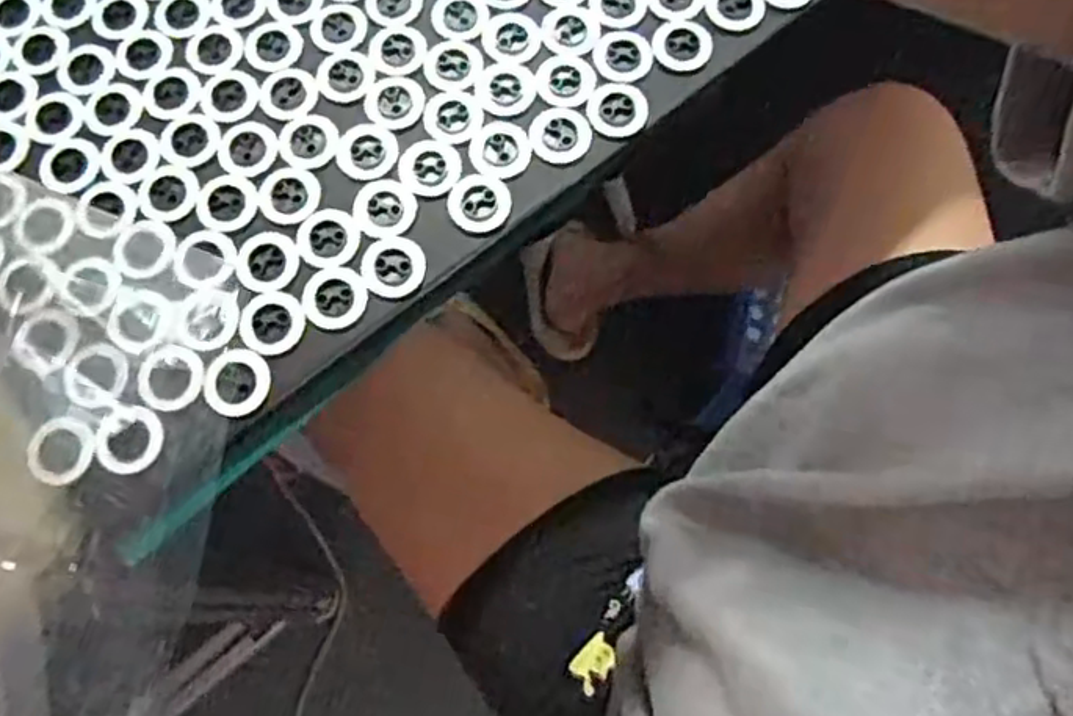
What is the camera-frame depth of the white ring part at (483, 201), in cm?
40.6
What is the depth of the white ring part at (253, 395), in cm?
37.5
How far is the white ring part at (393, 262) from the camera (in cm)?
39.4
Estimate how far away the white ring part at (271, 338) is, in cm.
38.5
